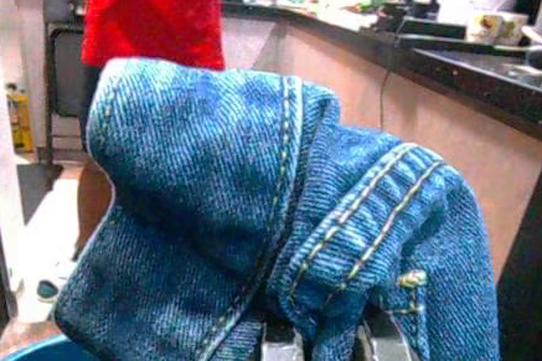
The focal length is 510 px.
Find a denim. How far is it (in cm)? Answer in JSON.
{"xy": [257, 207], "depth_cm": 9.4}
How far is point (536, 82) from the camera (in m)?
0.78
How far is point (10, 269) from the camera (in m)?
1.37
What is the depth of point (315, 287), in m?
0.09
